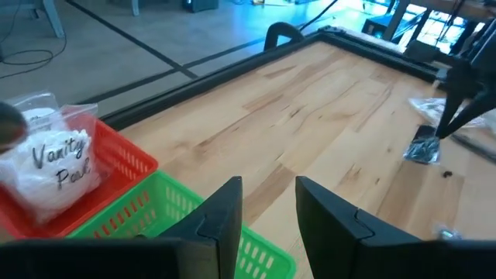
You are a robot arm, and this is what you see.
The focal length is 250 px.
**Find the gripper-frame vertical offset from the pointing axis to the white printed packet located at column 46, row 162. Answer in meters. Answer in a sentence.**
The up/down offset of the white printed packet located at column 46, row 162 from the tool axis, in the gripper's own frame, is 0.037 meters down.

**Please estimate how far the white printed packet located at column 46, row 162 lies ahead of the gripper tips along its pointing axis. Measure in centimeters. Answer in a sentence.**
The approach depth from the fingertips to the white printed packet located at column 46, row 162 is about 10.4 centimeters.

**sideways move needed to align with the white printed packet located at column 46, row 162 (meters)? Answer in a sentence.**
The lateral shift required before the jaws line up with the white printed packet located at column 46, row 162 is 0.191 meters left.

